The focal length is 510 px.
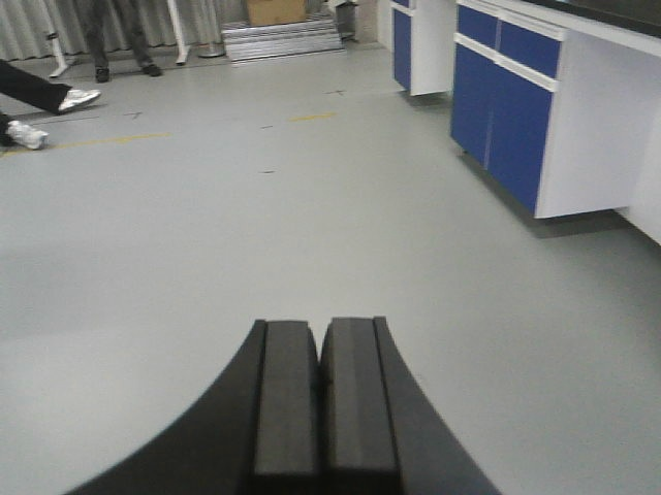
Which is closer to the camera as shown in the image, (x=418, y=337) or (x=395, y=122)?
(x=418, y=337)

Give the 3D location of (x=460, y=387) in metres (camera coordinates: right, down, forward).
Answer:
(0.338, 0.387, 1.219)

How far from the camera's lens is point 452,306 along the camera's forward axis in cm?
146.5

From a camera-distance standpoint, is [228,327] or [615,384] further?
[228,327]

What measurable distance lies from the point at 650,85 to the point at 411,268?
2.840 feet

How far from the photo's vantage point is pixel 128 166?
2.501 m

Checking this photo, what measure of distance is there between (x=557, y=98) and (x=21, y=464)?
1.636 metres

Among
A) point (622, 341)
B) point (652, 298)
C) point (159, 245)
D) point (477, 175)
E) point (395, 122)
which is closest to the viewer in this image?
point (622, 341)

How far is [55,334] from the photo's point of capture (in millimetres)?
1473

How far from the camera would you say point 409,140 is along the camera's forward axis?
8.304 ft

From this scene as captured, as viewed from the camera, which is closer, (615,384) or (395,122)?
(615,384)

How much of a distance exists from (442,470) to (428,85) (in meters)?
2.931

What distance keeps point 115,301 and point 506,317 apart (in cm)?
116.0

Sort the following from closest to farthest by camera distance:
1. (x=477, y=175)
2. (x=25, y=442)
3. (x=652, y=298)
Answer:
(x=25, y=442) → (x=652, y=298) → (x=477, y=175)

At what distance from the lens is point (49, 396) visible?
1.279 meters

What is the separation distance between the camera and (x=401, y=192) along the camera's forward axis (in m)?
2.081

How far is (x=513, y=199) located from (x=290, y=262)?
90.7cm

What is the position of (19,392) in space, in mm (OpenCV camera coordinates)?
(-754, 423, 1296)

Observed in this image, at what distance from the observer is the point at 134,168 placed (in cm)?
247.0

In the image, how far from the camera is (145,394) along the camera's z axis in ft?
4.139

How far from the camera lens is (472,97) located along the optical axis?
2.035 meters

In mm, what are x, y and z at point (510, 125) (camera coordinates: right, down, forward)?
(659, -342, 1754)

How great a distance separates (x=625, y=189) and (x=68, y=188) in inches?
87.79
